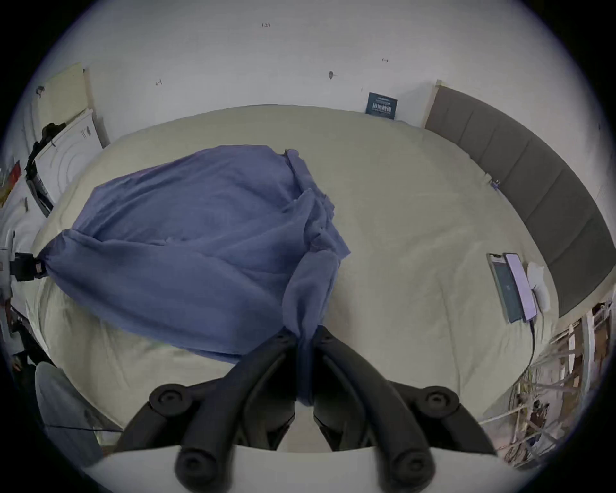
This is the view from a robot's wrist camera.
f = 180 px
How much distance lies between point [399, 370] and point [230, 169], point to point? [metres]

0.351

From the camera's point of view, is point [195, 143] more than 0.61 m away? (yes/no)

no

Which is farther from the spot the photo was taken from, point [196, 183] or point [399, 370]?

point [196, 183]

Estimate the distance between the camera and point [160, 160]. [metres]

0.332

From the camera's point of view, which is nearer: point [243, 342] or point [230, 169]?

point [243, 342]

Determine whether point [157, 324] is positioned at a distance of less than 0.06 m from the camera. (yes/no)

no

If you stretched a string from point [196, 183] straight to point [243, 342], how long would it be? [metres]

0.245

